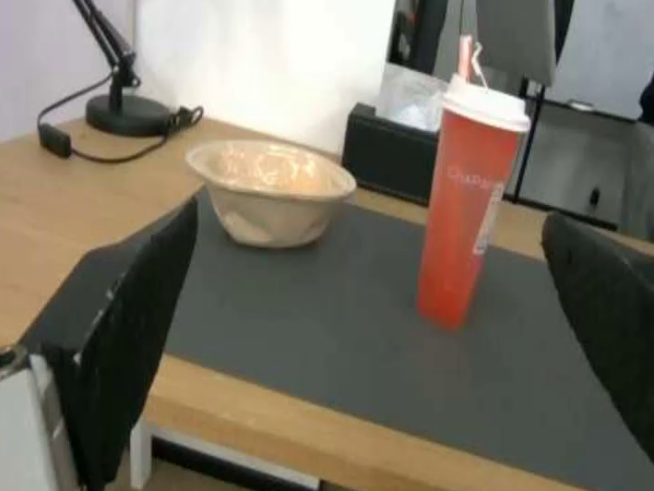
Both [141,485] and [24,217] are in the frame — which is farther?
[141,485]

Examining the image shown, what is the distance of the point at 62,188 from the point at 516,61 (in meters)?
1.88

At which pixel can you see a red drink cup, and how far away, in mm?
(466, 208), 438 mm

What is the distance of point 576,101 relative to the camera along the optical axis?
2772mm

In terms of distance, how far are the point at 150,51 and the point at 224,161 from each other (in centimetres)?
52.8

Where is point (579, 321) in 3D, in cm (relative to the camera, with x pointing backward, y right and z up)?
(-11.7, 6.7, -1.5)

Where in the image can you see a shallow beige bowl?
(271, 191)

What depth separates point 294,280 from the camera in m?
0.50

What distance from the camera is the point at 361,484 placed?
13.05 inches

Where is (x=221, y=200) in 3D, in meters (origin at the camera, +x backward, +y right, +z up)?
(-0.505, -0.118, 0.039)

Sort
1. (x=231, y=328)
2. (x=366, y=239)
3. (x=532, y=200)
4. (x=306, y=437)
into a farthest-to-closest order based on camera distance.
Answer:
(x=532, y=200), (x=366, y=239), (x=231, y=328), (x=306, y=437)

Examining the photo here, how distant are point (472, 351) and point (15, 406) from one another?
0.44 m

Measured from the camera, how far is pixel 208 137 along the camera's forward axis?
865 millimetres

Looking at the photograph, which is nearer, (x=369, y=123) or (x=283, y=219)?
(x=283, y=219)

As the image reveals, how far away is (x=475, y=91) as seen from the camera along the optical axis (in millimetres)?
413

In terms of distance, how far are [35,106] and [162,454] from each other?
2.525 ft

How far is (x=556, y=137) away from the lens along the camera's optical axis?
2.95m

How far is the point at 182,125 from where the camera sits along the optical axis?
0.86m

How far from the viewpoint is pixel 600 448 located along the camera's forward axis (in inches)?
14.79
